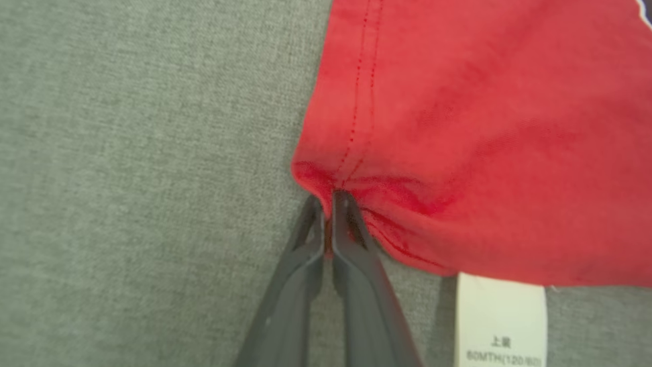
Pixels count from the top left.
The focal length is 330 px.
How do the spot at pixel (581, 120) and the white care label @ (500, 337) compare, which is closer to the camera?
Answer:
the white care label @ (500, 337)
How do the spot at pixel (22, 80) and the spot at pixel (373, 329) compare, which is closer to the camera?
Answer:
the spot at pixel (373, 329)
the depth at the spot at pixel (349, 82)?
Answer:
10.3cm
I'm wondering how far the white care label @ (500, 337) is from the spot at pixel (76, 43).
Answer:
15.0cm
